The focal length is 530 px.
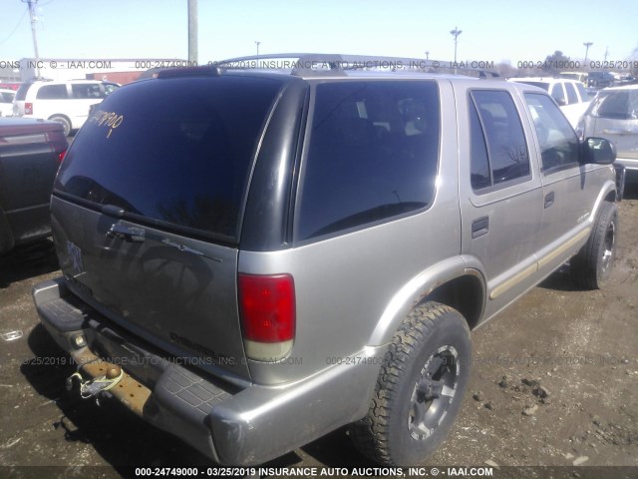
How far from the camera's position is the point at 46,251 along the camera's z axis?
5551 mm

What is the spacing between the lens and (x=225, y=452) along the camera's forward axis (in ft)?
6.11

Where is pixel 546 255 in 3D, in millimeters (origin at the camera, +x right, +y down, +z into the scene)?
(1585, 114, 3660)

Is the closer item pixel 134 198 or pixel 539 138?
pixel 134 198

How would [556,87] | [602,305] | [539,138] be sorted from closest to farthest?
1. [539,138]
2. [602,305]
3. [556,87]

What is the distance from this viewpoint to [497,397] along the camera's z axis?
3.23m

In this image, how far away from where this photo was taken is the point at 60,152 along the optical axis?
14.9 feet

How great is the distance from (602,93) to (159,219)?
32.6 ft

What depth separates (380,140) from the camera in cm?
234

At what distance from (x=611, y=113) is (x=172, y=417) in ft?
30.9

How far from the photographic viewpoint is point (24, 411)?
3.03 meters

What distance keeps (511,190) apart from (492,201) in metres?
0.28

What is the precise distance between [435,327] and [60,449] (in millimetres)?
2024

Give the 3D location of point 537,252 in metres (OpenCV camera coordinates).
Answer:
(1.48, 0.09, 3.55)

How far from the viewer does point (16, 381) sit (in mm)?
3322

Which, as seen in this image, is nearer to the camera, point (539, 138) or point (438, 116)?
point (438, 116)

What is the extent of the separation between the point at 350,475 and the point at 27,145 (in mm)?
3664

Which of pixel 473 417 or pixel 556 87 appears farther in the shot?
pixel 556 87

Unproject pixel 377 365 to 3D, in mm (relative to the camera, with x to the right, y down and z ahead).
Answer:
(249, 538, 2242)

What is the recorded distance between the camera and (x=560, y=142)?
150 inches

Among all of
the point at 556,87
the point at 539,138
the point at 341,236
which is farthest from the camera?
the point at 556,87

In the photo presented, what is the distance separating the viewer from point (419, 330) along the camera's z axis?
7.91 ft

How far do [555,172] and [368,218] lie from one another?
6.79 ft
